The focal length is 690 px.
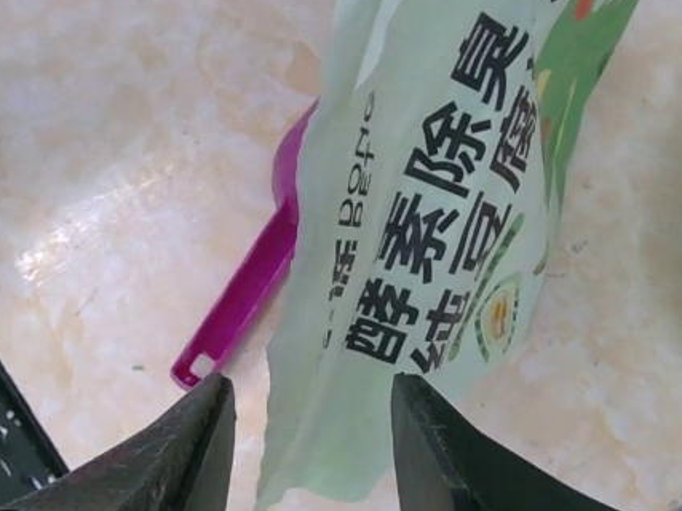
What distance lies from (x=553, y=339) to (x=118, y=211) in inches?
10.29

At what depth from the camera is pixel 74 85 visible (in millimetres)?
417

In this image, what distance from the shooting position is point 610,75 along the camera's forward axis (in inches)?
16.63

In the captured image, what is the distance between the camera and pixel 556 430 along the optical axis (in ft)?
1.257

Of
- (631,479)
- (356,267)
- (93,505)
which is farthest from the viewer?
(631,479)

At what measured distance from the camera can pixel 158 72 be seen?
41.9 centimetres

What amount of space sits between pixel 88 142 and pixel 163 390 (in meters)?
0.153

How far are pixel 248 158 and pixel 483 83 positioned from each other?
0.246 meters

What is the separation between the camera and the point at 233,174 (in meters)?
0.408

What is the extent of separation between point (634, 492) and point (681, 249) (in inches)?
5.58

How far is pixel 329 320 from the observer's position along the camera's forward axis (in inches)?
7.47

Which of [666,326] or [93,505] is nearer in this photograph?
[93,505]

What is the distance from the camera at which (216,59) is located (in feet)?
1.382

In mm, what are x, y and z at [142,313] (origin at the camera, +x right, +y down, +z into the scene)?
(-113, 34, 393)

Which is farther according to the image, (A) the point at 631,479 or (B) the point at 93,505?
(A) the point at 631,479

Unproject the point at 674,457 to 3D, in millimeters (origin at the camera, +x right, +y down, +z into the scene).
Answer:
(187, 113, 381)

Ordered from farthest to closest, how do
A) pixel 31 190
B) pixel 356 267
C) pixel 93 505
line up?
1. pixel 31 190
2. pixel 356 267
3. pixel 93 505

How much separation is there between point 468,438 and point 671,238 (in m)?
0.350

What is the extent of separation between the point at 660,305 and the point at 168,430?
360mm

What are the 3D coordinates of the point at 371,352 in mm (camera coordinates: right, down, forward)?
(9, 28, 202)

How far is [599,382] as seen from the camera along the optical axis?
1.274ft

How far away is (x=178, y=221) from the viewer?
403 millimetres

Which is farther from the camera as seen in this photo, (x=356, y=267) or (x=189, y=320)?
(x=189, y=320)
